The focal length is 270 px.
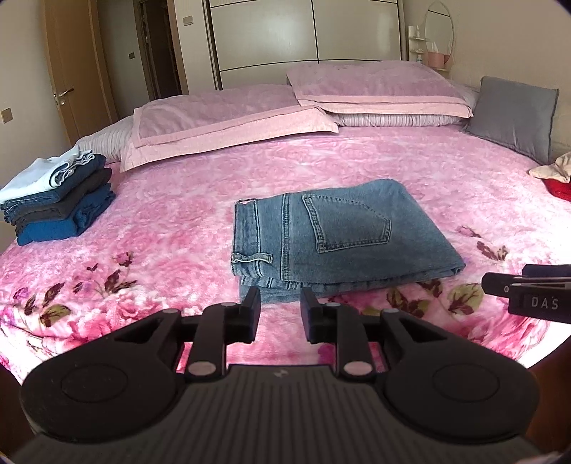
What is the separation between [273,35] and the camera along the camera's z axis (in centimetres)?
181.4

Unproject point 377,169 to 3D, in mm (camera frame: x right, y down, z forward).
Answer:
(247, -153, 637)

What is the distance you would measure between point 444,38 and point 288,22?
1.301 m

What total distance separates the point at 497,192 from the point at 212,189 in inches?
28.54

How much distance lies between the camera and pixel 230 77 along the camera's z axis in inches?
78.92

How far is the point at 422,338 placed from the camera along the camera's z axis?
0.242 feet

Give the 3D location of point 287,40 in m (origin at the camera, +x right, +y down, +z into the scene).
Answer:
(0.065, -1.607, 1.857)

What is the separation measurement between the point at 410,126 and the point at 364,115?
213 millimetres

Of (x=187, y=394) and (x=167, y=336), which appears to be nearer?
(x=187, y=394)

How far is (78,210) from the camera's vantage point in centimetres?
50.3

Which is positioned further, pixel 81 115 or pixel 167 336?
pixel 81 115

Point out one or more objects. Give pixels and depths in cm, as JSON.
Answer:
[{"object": "pink floral bed", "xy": [178, 228], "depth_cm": 49.1}]

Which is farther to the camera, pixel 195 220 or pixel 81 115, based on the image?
pixel 81 115

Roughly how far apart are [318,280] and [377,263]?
3.44 inches

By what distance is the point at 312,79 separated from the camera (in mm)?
901

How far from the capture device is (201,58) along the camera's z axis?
1.599 metres

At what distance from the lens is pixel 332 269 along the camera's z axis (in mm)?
332

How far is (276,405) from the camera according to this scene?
0.160 ft
